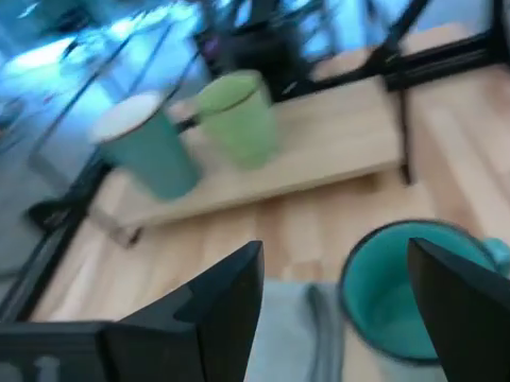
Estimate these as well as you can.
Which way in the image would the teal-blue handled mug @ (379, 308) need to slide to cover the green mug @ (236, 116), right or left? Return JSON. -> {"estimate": "left"}
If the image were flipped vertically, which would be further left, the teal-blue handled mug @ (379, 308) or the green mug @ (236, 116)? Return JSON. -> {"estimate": "the green mug"}
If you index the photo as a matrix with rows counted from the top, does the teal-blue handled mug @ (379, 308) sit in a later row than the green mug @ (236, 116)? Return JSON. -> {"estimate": "yes"}
